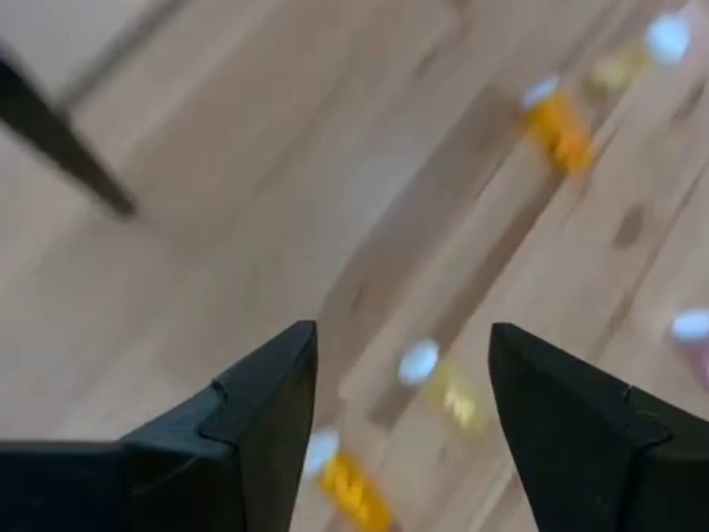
### Give the true size of the orange bottle near (553, 123) along its longest axis.
about 2.7 inches

### If I'm looking through this camera, how far away is the orange bottle near (553, 123)?
about 13.3 inches

